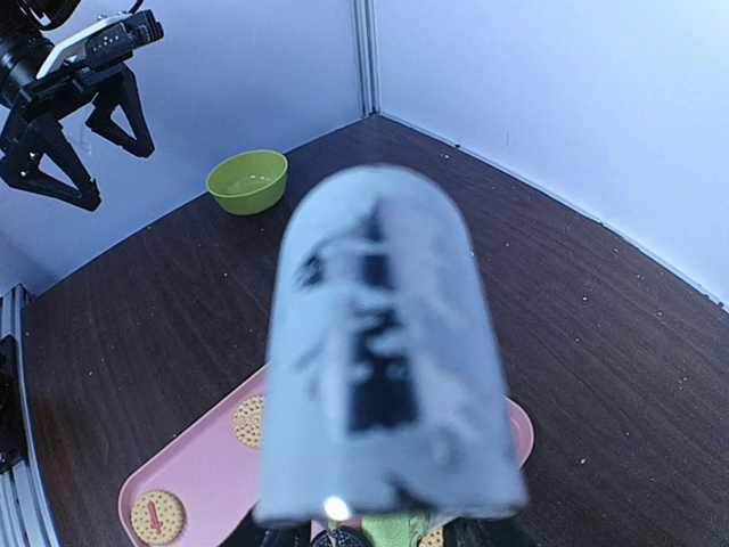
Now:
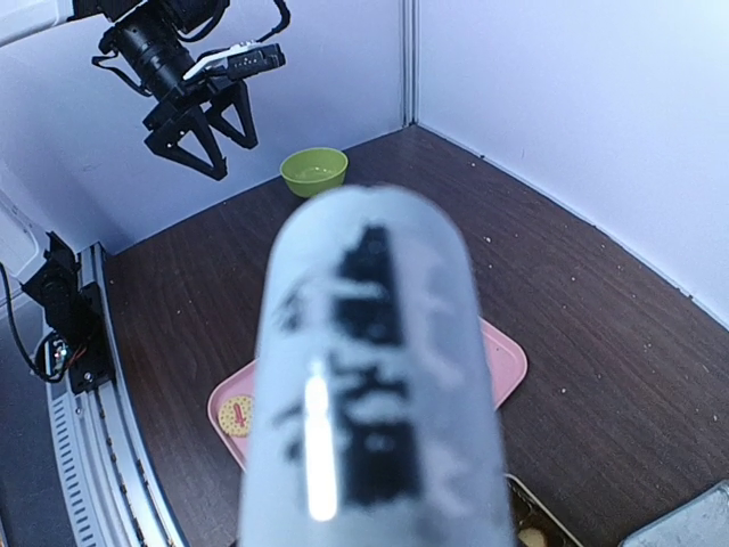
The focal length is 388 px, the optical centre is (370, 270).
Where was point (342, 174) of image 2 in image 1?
[282, 181]
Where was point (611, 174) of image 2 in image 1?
[620, 159]
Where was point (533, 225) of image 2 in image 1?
[527, 228]
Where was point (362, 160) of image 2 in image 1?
[312, 161]
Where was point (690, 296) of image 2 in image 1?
[720, 304]
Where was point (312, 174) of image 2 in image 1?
[247, 185]
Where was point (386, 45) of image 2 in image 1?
[335, 23]
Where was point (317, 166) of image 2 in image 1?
[253, 174]
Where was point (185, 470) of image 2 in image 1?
out of view
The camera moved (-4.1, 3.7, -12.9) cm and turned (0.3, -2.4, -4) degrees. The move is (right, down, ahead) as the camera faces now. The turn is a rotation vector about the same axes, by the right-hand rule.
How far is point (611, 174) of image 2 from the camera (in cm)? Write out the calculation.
In image 1: (620, 159)
Lens distortion: too large to triangulate
Estimated depth ≈ 52.0 cm
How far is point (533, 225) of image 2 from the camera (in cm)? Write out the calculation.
In image 1: (527, 228)
Lens distortion: too large to triangulate
Estimated depth ≈ 57.3 cm
